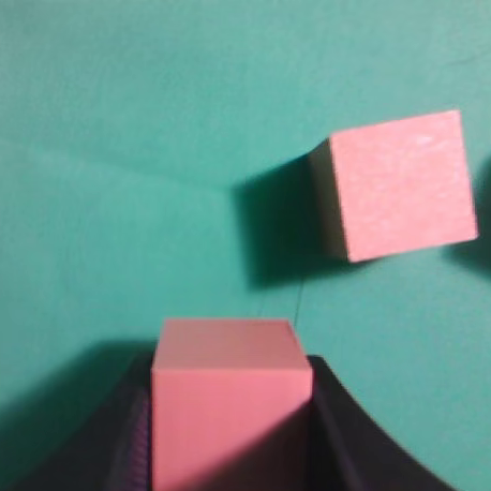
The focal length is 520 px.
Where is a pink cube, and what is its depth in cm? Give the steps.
Position in the image: (391, 179)
Edges: (382, 124), (406, 250)
Size in the image = √((406 - 382)² + (250 - 124)²) = 128 px
Real size ≈ 3.0 cm
Depth = focal length × real size / size in the image = 520 × 3.0 / 128 = 12.2 cm
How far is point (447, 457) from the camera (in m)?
0.080
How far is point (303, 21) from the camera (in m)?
0.152
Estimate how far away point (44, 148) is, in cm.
15.4
